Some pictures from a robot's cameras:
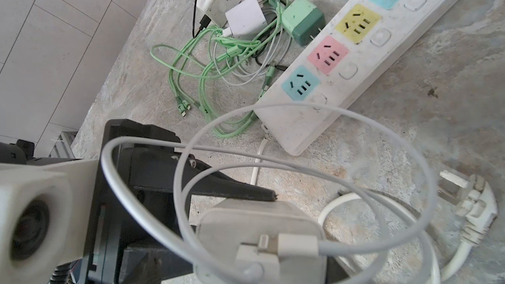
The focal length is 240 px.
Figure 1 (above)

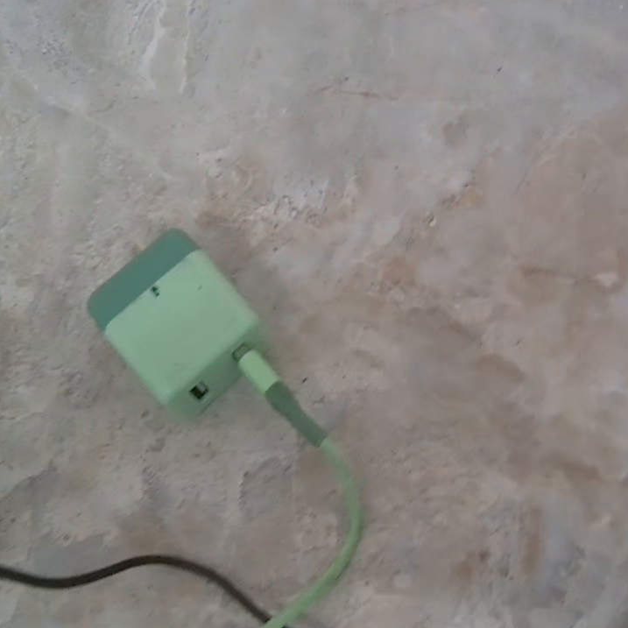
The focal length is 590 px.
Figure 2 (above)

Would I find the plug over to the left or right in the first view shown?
right
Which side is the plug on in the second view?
left
